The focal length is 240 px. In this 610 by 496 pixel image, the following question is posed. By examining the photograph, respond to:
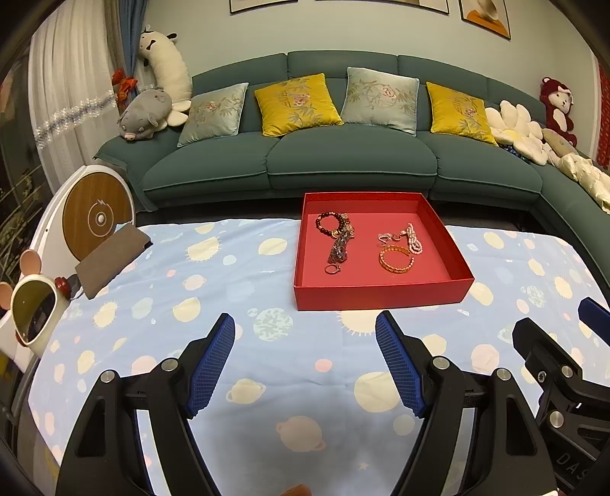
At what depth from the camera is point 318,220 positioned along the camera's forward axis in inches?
17.73

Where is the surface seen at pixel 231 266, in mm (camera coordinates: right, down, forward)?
(-125, 17, 379)

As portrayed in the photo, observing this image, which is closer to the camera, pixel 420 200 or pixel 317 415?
pixel 317 415

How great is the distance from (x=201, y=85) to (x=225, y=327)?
5.977 ft

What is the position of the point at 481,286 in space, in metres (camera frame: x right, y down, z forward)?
(0.279, 0.048, 0.300)

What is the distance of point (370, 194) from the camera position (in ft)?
1.442

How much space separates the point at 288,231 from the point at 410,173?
0.656m

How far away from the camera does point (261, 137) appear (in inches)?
40.80

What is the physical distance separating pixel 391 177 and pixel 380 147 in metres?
0.139

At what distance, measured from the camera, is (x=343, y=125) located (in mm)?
1066

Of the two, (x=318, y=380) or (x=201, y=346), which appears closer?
(x=201, y=346)

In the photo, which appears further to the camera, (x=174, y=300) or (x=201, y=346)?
(x=174, y=300)

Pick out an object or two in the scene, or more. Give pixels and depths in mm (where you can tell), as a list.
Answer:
- green sofa (343, 160): 851 mm
- red tray (381, 295): 276 mm
- worktop (266, 381): 236 mm
- brown pouch (111, 253): 413 mm
- orange bangle (395, 260)
- pale pink bead strand (413, 240)

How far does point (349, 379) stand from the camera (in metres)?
0.231

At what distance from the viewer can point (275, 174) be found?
90.8cm

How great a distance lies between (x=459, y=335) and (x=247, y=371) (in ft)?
0.885

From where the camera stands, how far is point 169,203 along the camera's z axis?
1.079 m

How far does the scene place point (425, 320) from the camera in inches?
10.78
